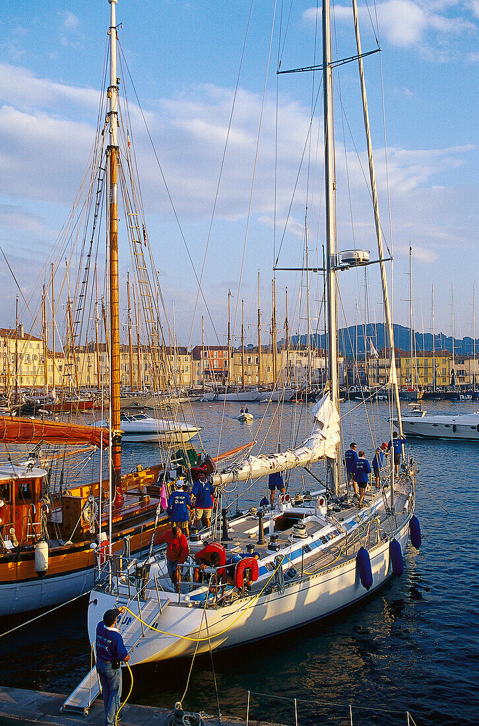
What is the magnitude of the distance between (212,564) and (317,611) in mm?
3366

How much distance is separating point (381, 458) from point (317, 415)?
7114 mm

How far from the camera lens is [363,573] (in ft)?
43.3

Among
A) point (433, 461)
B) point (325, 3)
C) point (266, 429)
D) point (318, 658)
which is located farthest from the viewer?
point (266, 429)

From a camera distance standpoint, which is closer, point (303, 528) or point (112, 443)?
point (303, 528)

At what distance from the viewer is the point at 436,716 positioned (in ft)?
32.2

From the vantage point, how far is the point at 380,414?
79125 mm

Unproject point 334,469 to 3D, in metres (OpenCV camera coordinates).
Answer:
(3.26, 3.67, 17.77)

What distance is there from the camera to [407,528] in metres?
17.2

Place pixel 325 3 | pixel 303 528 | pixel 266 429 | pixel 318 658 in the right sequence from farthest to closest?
pixel 266 429 → pixel 325 3 → pixel 303 528 → pixel 318 658

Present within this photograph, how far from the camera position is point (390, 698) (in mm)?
10344

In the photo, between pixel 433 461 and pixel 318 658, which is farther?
pixel 433 461

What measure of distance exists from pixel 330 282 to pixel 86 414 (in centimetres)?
5526

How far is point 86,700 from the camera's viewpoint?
8.25 m

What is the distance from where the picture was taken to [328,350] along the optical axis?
57.9 feet

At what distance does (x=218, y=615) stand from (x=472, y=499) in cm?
2109

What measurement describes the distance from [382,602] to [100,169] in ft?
58.0

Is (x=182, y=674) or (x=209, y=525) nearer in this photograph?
(x=182, y=674)

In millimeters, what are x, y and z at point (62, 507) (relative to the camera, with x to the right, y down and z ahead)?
(-5536, 4505, 16109)

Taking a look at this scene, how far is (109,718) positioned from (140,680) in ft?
9.07

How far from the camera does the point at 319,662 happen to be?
38.2 feet

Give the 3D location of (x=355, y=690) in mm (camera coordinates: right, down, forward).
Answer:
(2380, 6732, 10594)

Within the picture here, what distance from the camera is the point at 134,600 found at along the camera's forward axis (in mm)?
10289
